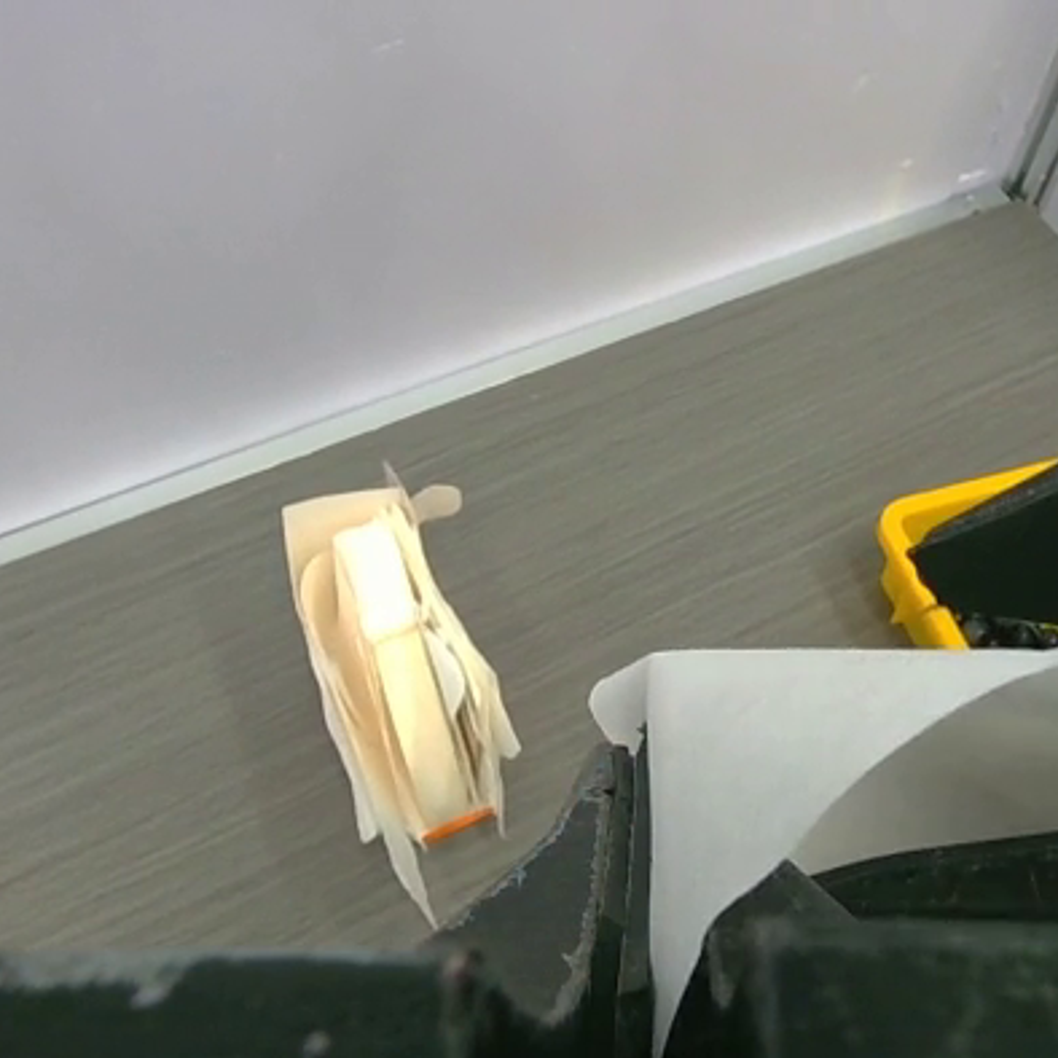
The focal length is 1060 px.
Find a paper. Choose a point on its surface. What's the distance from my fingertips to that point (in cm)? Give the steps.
Where the fingertips would meet: pixel (657, 779), depth ~ 14.9 cm
Paper: pixel (414, 710), depth ~ 48.3 cm
Ahead = object depth - fingertip depth = 48.3 - 14.9 = 33.4 cm
Right of the fingertips ~ -11.9 cm
Down from the fingertips ~ 1.0 cm
Distance = sqrt(ahead**2 + right**2 + down**2) = sqrt(33.4**2 + (-11.9)**2 + 1.0**2) = 35.5 cm
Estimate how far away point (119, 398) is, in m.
0.59
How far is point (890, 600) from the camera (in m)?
0.64
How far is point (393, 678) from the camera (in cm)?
48.0
